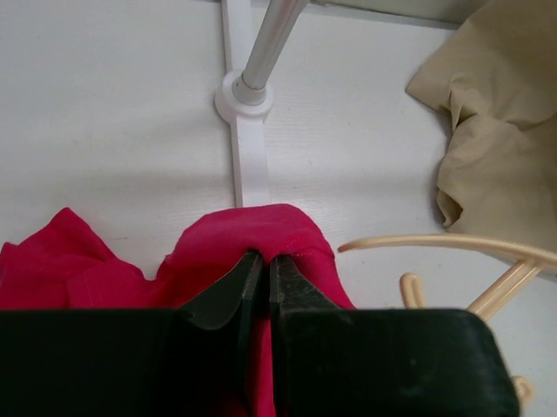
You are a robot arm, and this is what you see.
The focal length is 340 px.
Distance of the spot at pixel (387, 292) from the lens? Use a full sentence.
Measured from the camera, the spot at pixel (387, 292) is 36.0cm away.
Quick one: the spot at pixel (134, 37) nearer the lens than the spot at pixel (379, 22)? Yes or no?
yes
Give me the range from the camera to the spot at pixel (458, 348). Use a full sentence.
From the lens, the spot at pixel (458, 348) is about 3.1cm away.
Tell me how far into the scene the spot at pixel (51, 16) sits, measured from the camera. Use a full sentence.
The estimated depth of the spot at pixel (51, 16) from the camera is 33.4cm.
the depth at the spot at pixel (456, 124)? Use a full sentence.
From the viewpoint of this photo, the spot at pixel (456, 124) is 44.3cm away.
What is the distance between the camera and the spot at pixel (238, 347)? Use a full sentence.
The image puts the spot at pixel (238, 347) at a depth of 6.6cm.
How far are the spot at pixel (134, 37) and the spot at pixel (379, 22) from each other? Use a full sentence.
The distance separating the spot at pixel (134, 37) and the spot at pixel (379, 22) is roughly 33.1cm.
